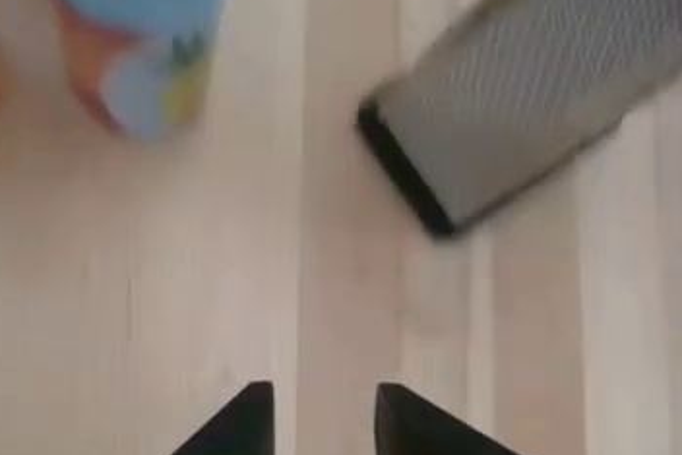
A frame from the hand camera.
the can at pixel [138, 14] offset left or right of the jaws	5.1 centimeters left
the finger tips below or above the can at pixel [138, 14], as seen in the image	below
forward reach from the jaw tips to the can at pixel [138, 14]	12.8 centimeters
